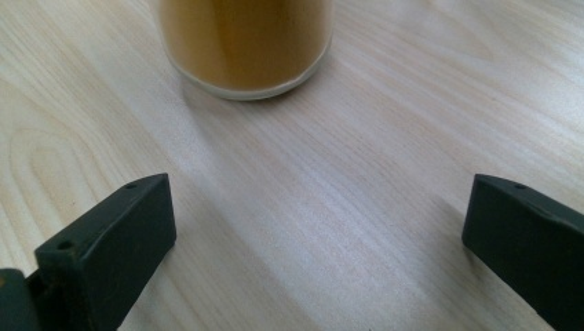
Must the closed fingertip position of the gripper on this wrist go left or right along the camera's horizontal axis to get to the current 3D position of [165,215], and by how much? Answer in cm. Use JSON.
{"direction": "left", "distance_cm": 4.4}

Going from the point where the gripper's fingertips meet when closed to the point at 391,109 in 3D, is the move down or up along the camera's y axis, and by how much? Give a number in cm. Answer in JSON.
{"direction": "up", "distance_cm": 3.3}

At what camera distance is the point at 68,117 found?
0.14 m

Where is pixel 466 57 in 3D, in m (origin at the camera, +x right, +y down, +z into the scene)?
(0.095, -0.059, 0.162)

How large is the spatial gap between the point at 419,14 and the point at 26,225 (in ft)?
0.72

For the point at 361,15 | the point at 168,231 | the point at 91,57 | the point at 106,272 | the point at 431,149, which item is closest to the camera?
the point at 106,272

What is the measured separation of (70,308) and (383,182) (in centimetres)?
10.9

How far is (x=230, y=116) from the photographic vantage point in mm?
141

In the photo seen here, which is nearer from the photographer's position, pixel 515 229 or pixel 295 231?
pixel 515 229

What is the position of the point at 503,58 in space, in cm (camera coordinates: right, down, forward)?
(11.6, -5.8, 16.2)

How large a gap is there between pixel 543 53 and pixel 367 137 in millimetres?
119

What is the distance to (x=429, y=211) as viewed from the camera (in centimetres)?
12.1

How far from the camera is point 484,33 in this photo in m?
0.17

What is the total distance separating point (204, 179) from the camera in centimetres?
12.5

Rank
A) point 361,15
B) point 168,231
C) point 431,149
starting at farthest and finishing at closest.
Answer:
1. point 361,15
2. point 431,149
3. point 168,231

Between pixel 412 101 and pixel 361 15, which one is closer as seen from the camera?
pixel 412 101

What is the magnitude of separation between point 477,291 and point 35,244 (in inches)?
6.42

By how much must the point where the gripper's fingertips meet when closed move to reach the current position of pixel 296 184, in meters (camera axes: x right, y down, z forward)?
(-0.007, 0.001, 0.013)

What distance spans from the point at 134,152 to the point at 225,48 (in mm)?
60

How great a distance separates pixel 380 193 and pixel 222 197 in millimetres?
65

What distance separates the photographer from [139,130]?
0.14 m

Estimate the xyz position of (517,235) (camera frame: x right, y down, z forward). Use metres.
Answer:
(0.055, 0.017, 0.073)

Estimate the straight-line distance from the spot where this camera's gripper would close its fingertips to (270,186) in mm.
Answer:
21

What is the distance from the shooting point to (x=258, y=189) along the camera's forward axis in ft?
0.41

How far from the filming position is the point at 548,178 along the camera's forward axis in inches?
5.08

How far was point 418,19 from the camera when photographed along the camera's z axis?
175 millimetres

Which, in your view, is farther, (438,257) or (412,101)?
(412,101)
